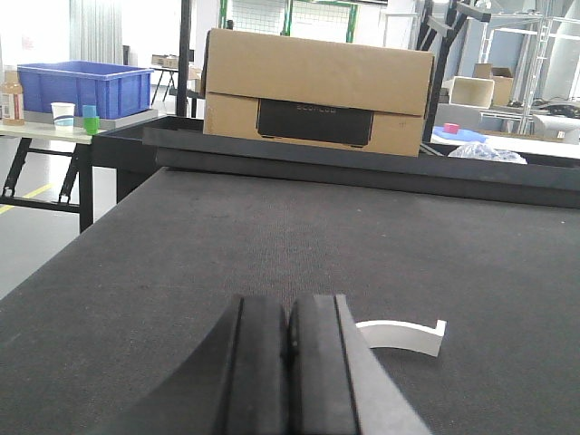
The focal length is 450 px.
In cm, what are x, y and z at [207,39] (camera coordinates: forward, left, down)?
(93.0, 15.2, -32.7)

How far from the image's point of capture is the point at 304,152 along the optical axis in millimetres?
906

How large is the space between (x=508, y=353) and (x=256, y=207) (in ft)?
1.41

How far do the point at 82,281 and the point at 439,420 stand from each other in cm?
35.3

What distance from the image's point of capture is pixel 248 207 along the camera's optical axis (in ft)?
2.42

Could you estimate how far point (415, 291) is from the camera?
1.673 ft

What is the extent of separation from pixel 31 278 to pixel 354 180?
2.083 ft

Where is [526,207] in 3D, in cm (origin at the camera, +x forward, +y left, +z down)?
(91.4, -49.6, 2.0)

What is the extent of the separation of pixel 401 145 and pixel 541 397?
63.7 centimetres

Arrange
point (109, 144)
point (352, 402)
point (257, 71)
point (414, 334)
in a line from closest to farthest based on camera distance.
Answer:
point (352, 402), point (414, 334), point (257, 71), point (109, 144)

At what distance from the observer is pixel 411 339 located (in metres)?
0.40

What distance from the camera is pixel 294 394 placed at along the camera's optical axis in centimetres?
7.8

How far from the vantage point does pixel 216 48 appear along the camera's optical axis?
88.9 centimetres

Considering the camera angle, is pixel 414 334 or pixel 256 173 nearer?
pixel 414 334

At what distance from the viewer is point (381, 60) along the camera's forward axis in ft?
2.94

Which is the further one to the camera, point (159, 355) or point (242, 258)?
point (242, 258)

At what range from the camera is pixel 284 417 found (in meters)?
0.07

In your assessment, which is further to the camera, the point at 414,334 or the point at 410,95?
the point at 410,95

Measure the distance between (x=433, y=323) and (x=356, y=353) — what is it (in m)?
0.40

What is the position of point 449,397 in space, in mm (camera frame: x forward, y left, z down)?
(345, -128, 153)

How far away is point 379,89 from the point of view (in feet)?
2.97

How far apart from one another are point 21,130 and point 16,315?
3.629ft

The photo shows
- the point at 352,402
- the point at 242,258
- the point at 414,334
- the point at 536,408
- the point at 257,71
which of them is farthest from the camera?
the point at 257,71
